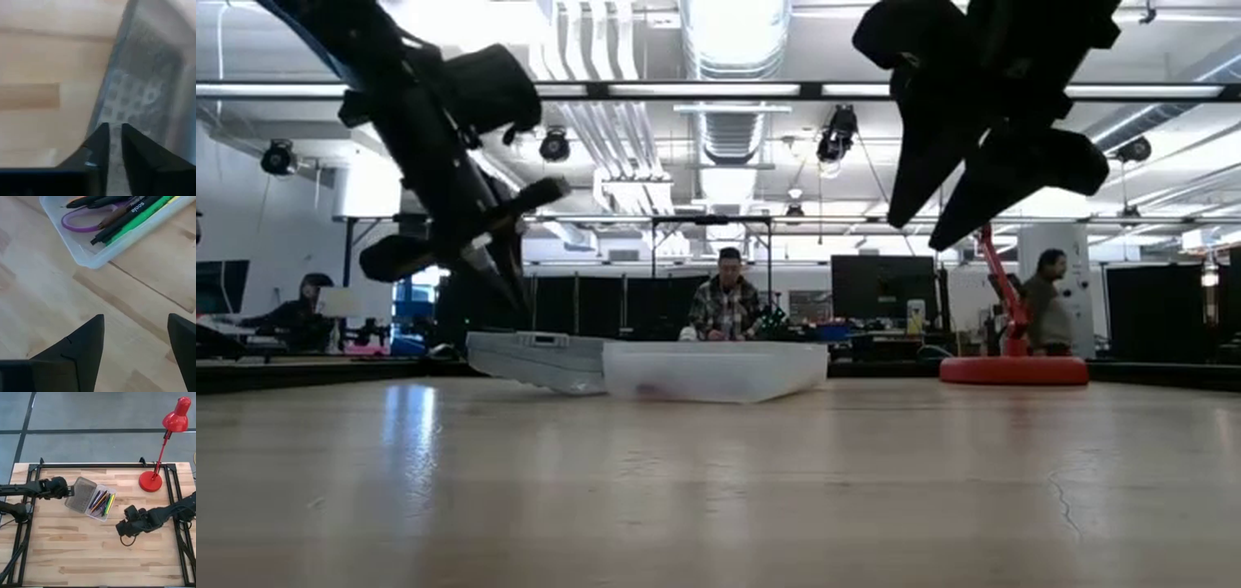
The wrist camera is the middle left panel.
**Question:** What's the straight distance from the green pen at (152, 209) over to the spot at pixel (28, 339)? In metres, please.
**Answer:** roughly 0.237 metres

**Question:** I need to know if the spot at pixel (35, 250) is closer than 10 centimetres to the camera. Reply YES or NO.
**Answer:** NO

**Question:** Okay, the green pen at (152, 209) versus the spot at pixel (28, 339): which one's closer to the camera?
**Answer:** The green pen at (152, 209) is closer.

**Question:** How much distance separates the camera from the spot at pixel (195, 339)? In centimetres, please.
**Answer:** Approximately 6.9 centimetres.

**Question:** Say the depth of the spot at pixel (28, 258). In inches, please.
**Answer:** Depth: 11.2 inches.

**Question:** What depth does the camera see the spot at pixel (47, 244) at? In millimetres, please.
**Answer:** About 279 millimetres from the camera.

